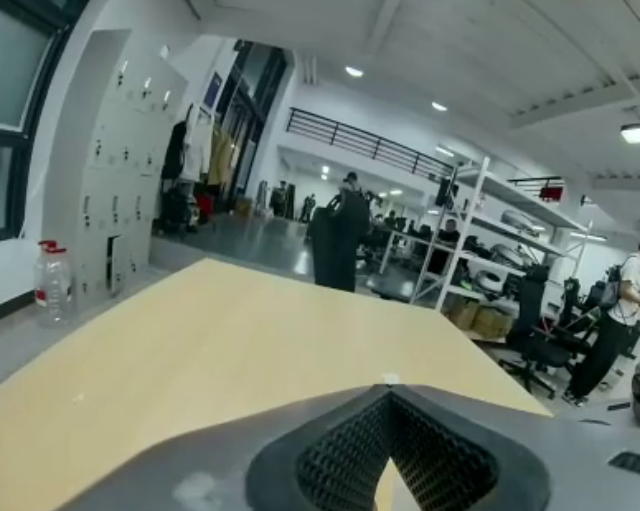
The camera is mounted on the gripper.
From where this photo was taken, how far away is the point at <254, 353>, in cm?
~47.8 centimeters
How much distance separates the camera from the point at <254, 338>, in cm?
~52.9 centimeters
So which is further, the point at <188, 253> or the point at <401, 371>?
the point at <188, 253>
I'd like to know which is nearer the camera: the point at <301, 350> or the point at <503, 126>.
the point at <301, 350>
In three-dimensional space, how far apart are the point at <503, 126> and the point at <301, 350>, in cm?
~330.7 centimeters
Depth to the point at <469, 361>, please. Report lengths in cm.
~58.2 centimeters
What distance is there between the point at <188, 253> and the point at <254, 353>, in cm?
~255.0 centimeters
